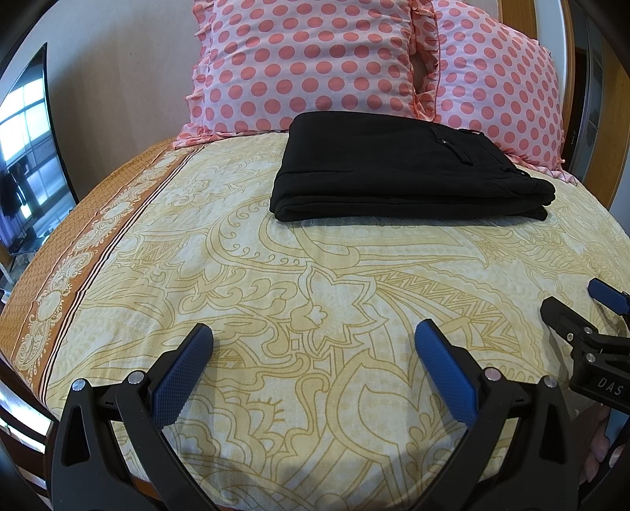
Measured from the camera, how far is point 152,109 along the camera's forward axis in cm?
44.2

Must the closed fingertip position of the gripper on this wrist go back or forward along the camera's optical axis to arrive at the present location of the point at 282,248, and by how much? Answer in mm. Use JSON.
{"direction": "forward", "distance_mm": 29}

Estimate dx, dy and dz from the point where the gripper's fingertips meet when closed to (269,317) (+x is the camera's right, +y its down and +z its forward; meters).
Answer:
(-0.023, -0.003, -0.009)

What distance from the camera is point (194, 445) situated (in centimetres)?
7.0

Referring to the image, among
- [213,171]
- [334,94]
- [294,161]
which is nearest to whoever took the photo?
[294,161]

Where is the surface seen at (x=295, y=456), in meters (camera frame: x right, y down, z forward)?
(-0.008, 0.079, 0.072)

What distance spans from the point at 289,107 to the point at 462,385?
0.426 metres

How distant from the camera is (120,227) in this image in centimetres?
19.4

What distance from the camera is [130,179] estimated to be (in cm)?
30.2

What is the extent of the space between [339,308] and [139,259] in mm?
153

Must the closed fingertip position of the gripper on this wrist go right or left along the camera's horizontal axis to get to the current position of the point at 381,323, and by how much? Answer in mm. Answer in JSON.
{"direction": "right", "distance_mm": 34}

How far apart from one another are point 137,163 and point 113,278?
1.135 feet

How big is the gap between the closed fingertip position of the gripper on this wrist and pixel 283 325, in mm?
20

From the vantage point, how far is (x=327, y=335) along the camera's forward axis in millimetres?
114

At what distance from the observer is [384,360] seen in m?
0.102

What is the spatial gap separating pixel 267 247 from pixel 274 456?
125 mm

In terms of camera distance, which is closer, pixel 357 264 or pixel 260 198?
pixel 357 264

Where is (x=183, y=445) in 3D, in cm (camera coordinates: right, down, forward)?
(-5.7, 8.2, 6.9)

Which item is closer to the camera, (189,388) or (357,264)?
(189,388)

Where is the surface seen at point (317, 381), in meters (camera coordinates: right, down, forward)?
(0.001, 0.055, 0.097)

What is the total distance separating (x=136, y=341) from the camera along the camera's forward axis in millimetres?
103

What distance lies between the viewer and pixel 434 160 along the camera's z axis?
0.729ft

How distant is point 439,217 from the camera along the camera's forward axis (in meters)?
0.178

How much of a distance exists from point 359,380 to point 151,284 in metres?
0.138

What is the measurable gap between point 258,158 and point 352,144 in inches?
4.70

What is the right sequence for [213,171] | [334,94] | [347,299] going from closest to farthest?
[347,299] < [213,171] < [334,94]

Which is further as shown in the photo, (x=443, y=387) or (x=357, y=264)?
(x=357, y=264)
